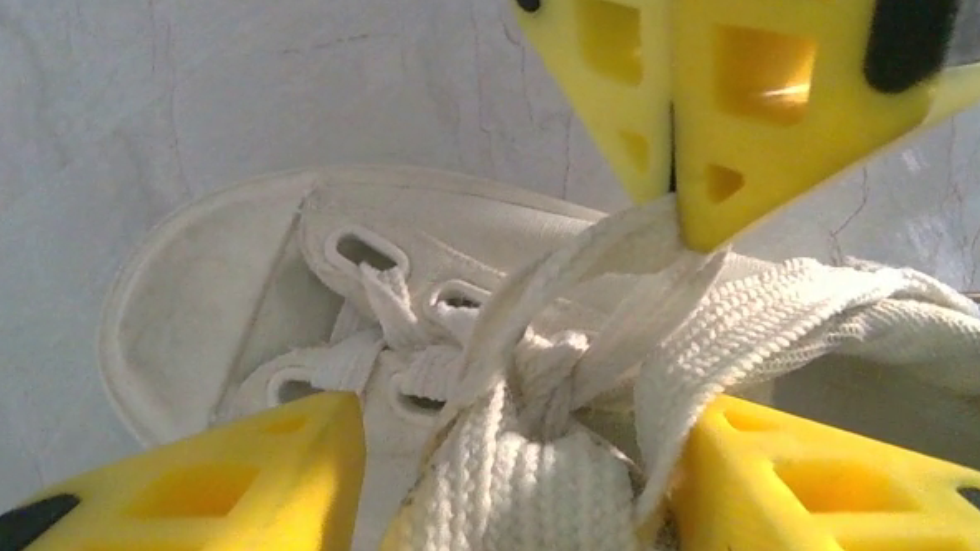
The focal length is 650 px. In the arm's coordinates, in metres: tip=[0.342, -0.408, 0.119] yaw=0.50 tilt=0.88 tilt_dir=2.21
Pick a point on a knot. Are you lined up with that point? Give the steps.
Knot: pixel (559, 370)
Going straight down, the gripper lands at: (513, 427)
Offset right in the image ≈ 0.007 m
Offset up in the image ≈ 0.008 m
Image right, in the arm's axes = (cos(yaw), sin(yaw)) = (cos(0.50), sin(0.50)) = (0.878, 0.479)
Image up, in the arm's axes = (-sin(yaw), cos(yaw)) = (-0.479, 0.878)
Move = offset right · image right + offset up · image up = 0.007 · (0.878, 0.479) + 0.008 · (-0.479, 0.878) = (0.002, 0.010) m
New position = tip + move = (0.342, -0.408) + (0.002, 0.010) = (0.344, -0.398) m
Distance to move = √(0.002² + 0.010²) = 0.010 m
Lined up (within 0.02 m)? 0.010 < 0.02, so yes
